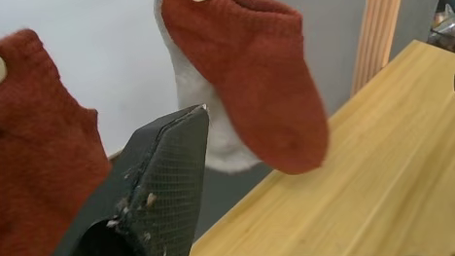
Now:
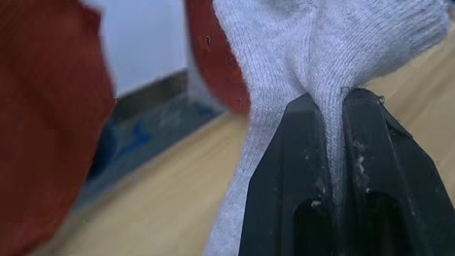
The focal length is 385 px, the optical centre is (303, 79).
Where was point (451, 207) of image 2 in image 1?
on the gripper
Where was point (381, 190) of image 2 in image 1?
on the gripper
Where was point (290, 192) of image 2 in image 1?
on the gripper
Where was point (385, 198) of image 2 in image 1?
on the gripper
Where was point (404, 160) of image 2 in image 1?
on the gripper
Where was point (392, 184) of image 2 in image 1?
on the gripper
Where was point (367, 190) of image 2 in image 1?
on the gripper
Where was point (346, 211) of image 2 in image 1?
on the gripper
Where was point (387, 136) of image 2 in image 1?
on the gripper
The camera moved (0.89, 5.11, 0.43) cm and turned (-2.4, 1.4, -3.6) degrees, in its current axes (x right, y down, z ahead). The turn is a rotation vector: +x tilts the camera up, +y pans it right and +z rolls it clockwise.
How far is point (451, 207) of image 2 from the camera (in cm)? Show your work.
Same point in image 1: it moves with the camera, so can't triangulate
Depth ≈ 6.2 cm
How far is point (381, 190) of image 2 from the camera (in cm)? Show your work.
Same point in image 1: it moves with the camera, so can't triangulate
Depth ≈ 6.2 cm
